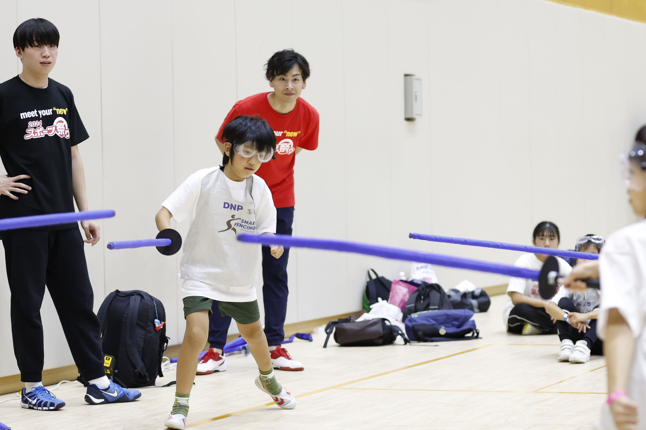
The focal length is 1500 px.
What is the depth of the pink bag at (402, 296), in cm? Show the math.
Edges: (416, 286), (401, 311)
Real size ~ 23.3 cm
Size in pixels = sqrt((416 - 401)**2 + (311 - 286)**2) = 29 px
Distance = focal length * real size / size in pixels = 1500 * 23.3 / 29 = 1205.2 cm
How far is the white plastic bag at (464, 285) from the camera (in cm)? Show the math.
Edges: (454, 287), (477, 288)
Real size ~ 20.7 cm
Size in pixels = sqrt((477 - 454)**2 + (288 - 287)**2) = 23 px
Distance = focal length * real size / size in pixels = 1500 * 20.7 / 23 = 1350.0 cm
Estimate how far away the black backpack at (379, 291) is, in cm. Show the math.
Edges: (372, 269), (367, 311)
Real size ~ 34.6 cm
Size in pixels = sqrt((372 - 367)**2 + (311 - 269)**2) = 42 px
Distance = focal length * real size / size in pixels = 1500 * 34.6 / 42 = 1235.7 cm
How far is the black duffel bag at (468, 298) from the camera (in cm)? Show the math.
Edges: (449, 300), (490, 300)
Real size ~ 35.9 cm
Size in pixels = 490 - 449 = 41 px
Distance = focal length * real size / size in pixels = 1500 * 35.9 / 41 = 1313.4 cm
